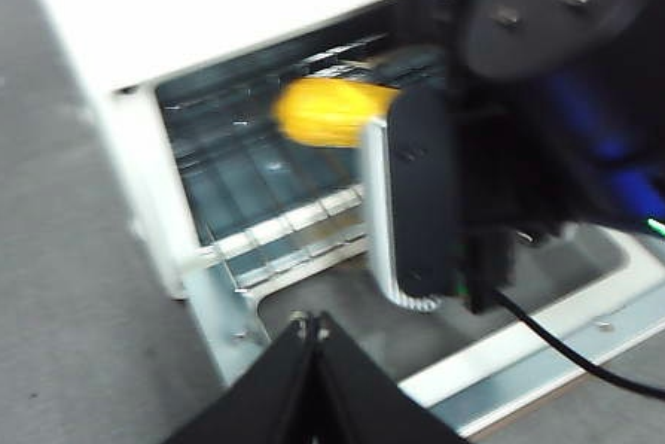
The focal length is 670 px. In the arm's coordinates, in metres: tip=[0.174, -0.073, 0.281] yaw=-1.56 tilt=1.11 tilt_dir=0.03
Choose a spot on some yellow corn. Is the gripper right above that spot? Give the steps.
Yellow corn: at (333, 112)
Where the gripper would land: below the image
Offset right in the image ≈ 0.006 m
Offset up in the image ≈ 0.245 m
Image right, in the arm's axes = (cos(yaw), sin(yaw)) = (cos(-1.56), sin(-1.56)) = (0.011, -1.000)
Image up, in the arm's axes = (-sin(yaw), cos(yaw)) = (1.000, 0.011)
Move = offset right × image right + offset up × image up = 0.006 × (0.011, -1.000) + 0.245 × (1.000, 0.011) = (0.245, -0.003) m
Target = tip + move = (0.174, -0.073) + (0.245, -0.003) = (0.419, -0.076) m
Distance to move = √(0.245² + (-0.003)²) = 0.245 m
Lined up (within 0.02 m)? 0.245 ≥ 0.02, so no
